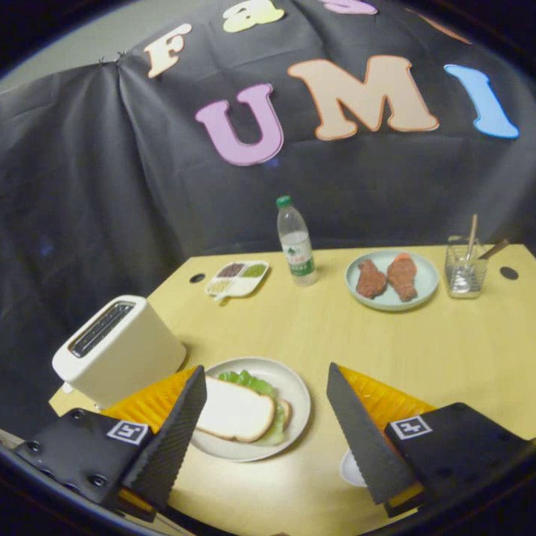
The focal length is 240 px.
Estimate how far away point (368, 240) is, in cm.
67.8
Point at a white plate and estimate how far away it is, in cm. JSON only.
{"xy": [296, 394], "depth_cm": 31.3}
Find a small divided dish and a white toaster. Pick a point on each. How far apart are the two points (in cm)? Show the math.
Small divided dish: pixel (237, 279), depth: about 63.2 cm
White toaster: pixel (118, 350), depth: about 29.8 cm
Offset across the image: about 18.4 cm
Depth offset = 63.2 - 29.8 = 33.4 cm
Total distance = sqrt(offset across the image^2 + depth offset^2) = sqrt(18.4^2 + 33.4^2) = 38.1 cm
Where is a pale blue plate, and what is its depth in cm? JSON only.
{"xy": [423, 286], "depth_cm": 44.0}
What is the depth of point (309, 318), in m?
0.472
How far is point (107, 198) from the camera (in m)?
0.727
